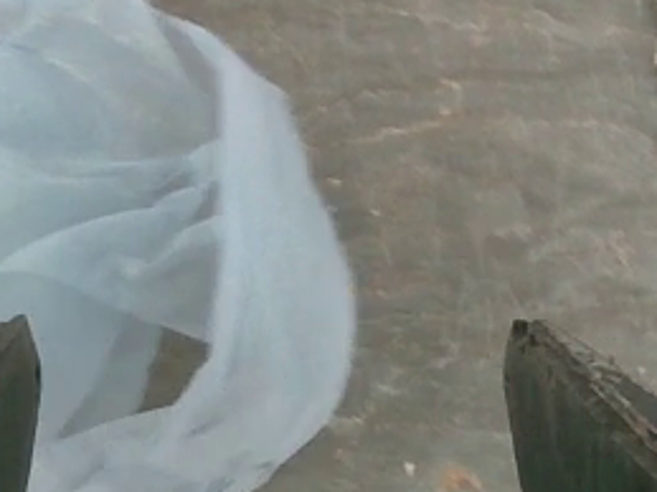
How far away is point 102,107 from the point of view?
253 mm

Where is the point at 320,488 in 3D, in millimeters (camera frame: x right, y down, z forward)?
(-4, 111, 507)

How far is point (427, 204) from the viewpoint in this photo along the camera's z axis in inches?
21.56

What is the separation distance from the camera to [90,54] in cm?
25.6

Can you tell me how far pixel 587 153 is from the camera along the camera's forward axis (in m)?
0.562

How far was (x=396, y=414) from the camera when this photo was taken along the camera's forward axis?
519mm

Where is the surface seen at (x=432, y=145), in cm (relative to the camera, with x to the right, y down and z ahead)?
(5.2, -5.1, 55.6)

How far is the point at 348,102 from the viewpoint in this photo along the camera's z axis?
21.96 inches

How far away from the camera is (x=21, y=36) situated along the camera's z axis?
0.251 meters

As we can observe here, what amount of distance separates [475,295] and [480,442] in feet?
0.231

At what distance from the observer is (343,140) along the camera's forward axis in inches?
21.76

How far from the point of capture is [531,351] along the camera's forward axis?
0.138m

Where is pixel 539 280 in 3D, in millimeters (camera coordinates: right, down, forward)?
(102, 16, 543)
